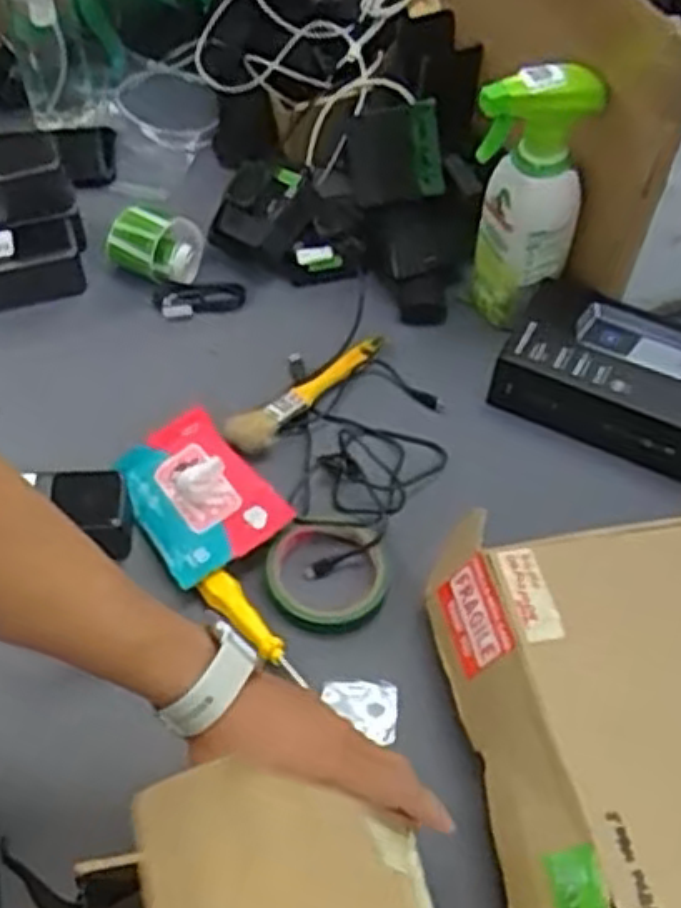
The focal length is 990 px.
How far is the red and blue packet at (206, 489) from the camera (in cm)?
77.6
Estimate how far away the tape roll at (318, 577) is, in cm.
74.4
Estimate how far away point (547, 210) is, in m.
0.75
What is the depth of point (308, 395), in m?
0.81
